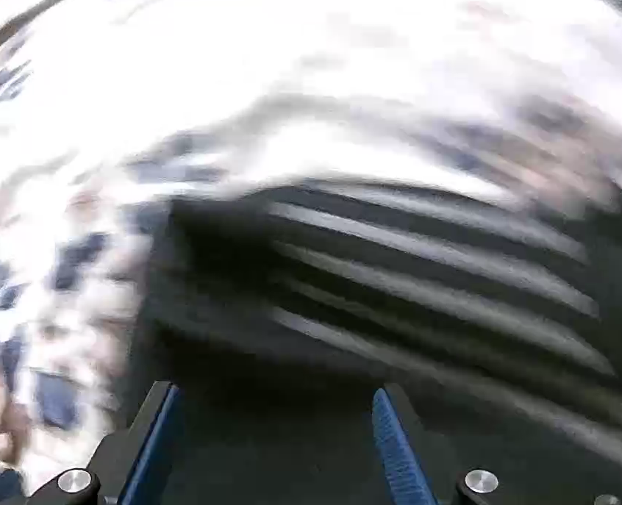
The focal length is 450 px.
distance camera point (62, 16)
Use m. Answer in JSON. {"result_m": 0.14}
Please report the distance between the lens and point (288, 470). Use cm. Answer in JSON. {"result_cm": 9}
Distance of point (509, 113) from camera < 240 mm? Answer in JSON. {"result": true}
